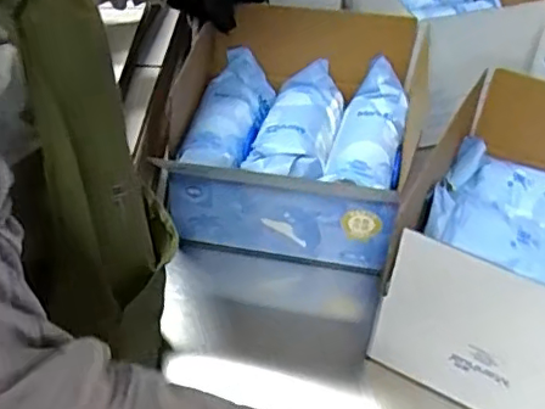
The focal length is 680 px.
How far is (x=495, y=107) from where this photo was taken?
0.720 metres

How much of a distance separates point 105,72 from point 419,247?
11.40 inches

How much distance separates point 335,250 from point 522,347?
23.5cm

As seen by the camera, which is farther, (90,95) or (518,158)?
(518,158)

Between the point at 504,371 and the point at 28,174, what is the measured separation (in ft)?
1.424

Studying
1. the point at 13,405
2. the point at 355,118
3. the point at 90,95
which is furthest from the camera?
the point at 355,118

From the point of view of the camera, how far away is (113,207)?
1.621 ft

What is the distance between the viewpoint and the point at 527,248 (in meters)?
0.660

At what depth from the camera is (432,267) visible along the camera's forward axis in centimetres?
57.1

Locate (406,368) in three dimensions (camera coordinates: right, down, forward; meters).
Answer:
(0.129, 0.159, 0.684)

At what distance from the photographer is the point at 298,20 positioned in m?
0.791

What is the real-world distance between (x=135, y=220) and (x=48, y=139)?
0.127 m

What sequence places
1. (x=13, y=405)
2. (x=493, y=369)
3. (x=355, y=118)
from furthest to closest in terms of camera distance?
(x=355, y=118) → (x=493, y=369) → (x=13, y=405)

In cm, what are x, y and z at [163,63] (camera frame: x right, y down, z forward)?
(-13.7, -17.6, 83.8)

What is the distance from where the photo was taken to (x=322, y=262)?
2.569 ft

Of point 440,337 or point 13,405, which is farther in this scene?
point 440,337

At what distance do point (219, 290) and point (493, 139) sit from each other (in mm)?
368

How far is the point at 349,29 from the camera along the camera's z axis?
79.1cm

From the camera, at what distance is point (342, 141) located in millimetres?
765

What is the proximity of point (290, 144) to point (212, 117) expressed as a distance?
10.2 centimetres

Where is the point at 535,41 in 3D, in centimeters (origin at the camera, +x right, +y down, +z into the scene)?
(30.4, -18.9, 82.2)

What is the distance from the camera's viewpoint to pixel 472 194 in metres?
0.718

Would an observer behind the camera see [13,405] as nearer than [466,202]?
Yes
